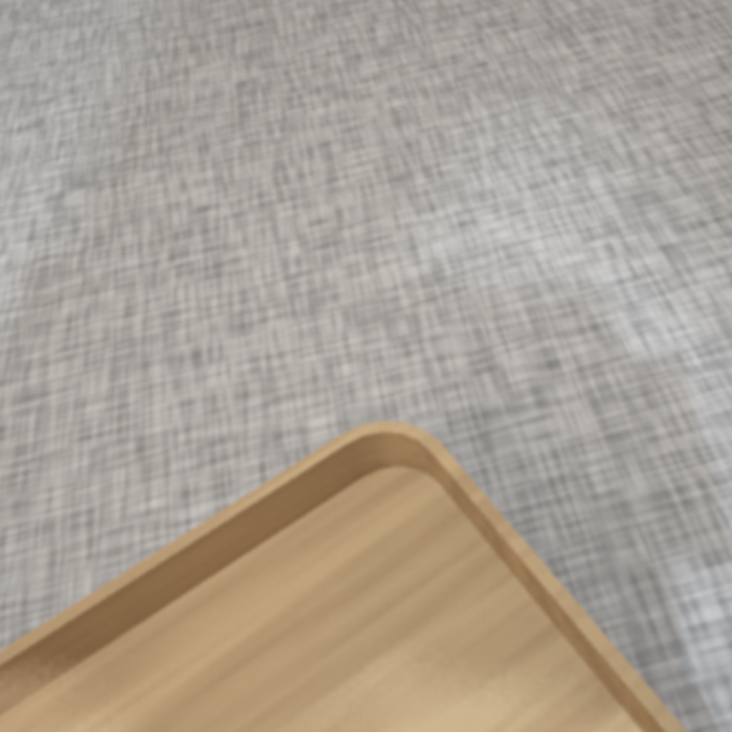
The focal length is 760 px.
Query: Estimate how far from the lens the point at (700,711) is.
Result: ~13.0 centimetres
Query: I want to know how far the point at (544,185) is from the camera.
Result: ~22.5 centimetres
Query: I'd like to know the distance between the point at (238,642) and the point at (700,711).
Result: ~9.0 centimetres
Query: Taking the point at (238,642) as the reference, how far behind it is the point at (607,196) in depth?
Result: ~6.1 centimetres
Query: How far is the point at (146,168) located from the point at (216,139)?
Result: ~2.5 centimetres
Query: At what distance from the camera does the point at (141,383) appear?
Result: ~21.0 centimetres
